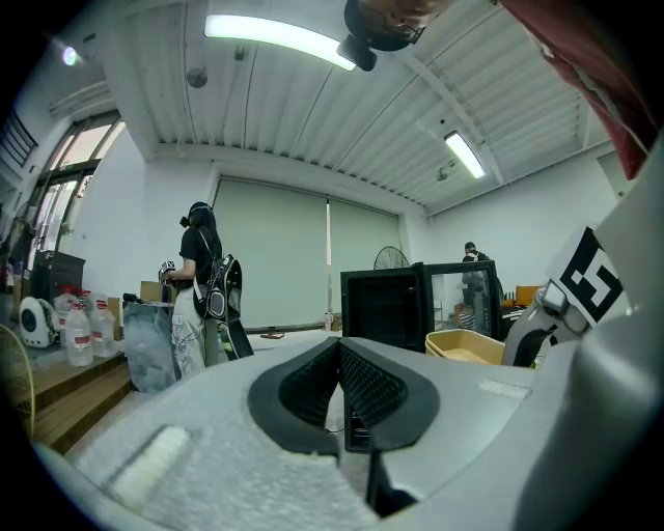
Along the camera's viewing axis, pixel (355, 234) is 2.8 metres out.
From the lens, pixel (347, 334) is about 0.7 metres away.
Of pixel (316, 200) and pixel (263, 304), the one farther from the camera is pixel (316, 200).
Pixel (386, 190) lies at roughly 3.0 metres from the camera.
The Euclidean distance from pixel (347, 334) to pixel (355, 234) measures 2.3 metres.
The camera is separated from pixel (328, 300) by 2.3 metres.
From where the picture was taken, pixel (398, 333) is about 0.8 metres away.
